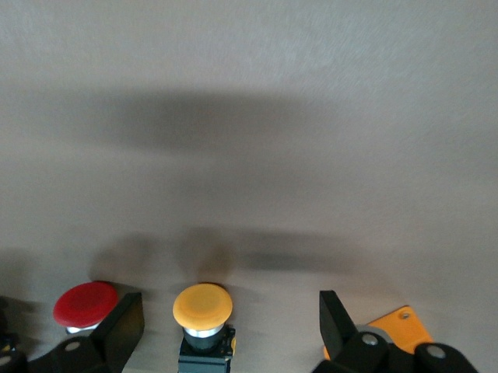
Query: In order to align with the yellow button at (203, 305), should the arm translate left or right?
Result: left
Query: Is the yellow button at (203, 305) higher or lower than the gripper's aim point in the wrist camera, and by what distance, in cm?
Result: down: 2.2 centimetres
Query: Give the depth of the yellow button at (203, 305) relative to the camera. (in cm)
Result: 19.8 centimetres
